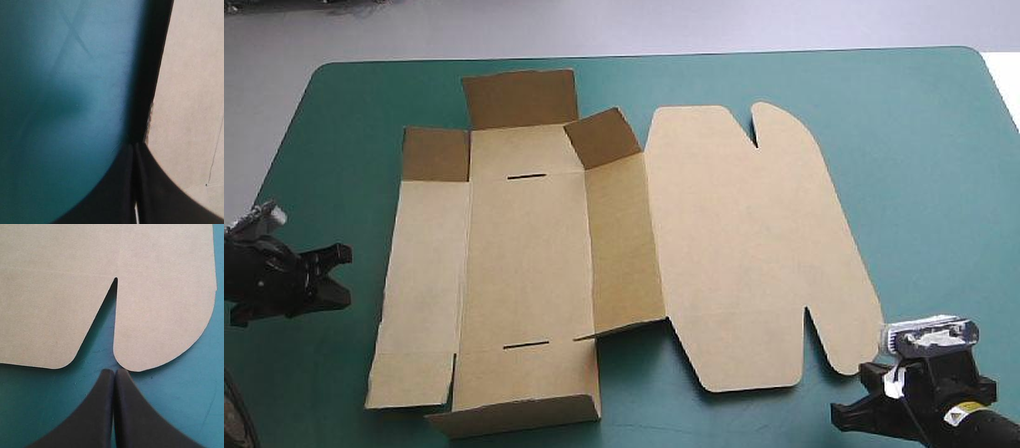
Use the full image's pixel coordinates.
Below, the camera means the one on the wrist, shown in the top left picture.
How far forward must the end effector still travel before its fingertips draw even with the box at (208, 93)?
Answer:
108 mm
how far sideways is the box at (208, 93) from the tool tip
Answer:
right 73 mm
